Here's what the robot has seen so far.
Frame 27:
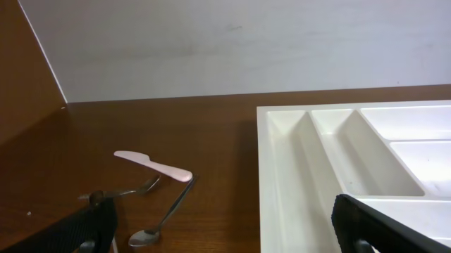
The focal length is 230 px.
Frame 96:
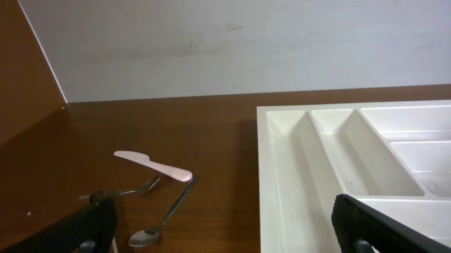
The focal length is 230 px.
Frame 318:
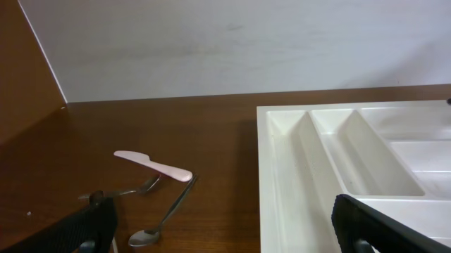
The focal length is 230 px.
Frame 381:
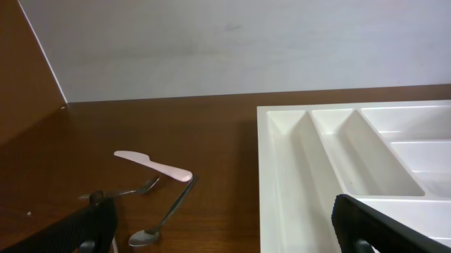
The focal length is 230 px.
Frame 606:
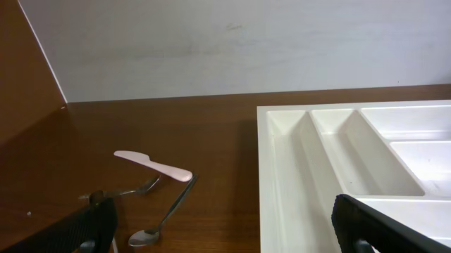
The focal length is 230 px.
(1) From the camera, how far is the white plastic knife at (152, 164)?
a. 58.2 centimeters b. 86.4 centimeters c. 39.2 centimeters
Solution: c. 39.2 centimeters
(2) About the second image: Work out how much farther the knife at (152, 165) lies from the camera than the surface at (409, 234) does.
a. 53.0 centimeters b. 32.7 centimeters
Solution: b. 32.7 centimeters
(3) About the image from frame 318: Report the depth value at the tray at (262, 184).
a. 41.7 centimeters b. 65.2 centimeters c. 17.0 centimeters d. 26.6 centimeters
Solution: d. 26.6 centimeters
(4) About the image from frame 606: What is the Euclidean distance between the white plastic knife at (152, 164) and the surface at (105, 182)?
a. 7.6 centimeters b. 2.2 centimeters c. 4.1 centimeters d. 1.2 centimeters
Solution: a. 7.6 centimeters
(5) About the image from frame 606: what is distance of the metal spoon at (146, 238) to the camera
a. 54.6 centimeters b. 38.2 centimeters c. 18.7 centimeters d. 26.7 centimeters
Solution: d. 26.7 centimeters
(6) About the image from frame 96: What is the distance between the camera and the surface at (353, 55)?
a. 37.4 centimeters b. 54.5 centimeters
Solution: b. 54.5 centimeters
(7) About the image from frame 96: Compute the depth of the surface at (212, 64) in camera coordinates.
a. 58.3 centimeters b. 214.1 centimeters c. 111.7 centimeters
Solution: a. 58.3 centimeters
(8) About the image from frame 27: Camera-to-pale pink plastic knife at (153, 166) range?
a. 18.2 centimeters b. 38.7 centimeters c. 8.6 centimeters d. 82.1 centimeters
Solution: b. 38.7 centimeters
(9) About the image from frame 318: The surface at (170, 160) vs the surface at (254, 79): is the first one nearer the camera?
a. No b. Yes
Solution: b. Yes
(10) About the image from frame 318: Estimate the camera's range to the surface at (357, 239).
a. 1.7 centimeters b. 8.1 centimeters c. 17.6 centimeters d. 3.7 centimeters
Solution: b. 8.1 centimeters
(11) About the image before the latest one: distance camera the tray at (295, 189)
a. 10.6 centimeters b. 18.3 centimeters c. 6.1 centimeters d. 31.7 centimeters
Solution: d. 31.7 centimeters
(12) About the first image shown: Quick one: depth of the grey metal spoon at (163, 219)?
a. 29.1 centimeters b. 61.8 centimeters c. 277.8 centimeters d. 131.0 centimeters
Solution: a. 29.1 centimeters
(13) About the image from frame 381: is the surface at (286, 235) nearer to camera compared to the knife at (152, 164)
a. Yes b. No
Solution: a. Yes
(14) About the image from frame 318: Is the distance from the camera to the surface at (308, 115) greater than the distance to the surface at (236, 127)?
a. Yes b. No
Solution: b. No
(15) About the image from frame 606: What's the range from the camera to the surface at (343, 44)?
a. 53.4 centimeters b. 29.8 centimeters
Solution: a. 53.4 centimeters
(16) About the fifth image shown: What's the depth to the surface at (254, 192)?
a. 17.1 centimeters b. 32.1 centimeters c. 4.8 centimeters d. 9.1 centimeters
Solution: b. 32.1 centimeters
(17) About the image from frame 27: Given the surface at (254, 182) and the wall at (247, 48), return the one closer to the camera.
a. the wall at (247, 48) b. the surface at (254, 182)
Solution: b. the surface at (254, 182)
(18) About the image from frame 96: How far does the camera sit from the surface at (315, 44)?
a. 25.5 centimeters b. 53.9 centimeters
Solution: b. 53.9 centimeters
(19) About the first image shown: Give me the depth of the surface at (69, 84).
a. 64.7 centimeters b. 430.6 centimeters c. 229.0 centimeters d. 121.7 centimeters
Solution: a. 64.7 centimeters
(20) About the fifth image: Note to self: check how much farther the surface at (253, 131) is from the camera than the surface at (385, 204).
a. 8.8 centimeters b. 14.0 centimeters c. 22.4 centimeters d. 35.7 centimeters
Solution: c. 22.4 centimeters
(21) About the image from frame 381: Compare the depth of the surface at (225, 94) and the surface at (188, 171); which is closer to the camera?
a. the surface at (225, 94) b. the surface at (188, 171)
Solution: b. the surface at (188, 171)
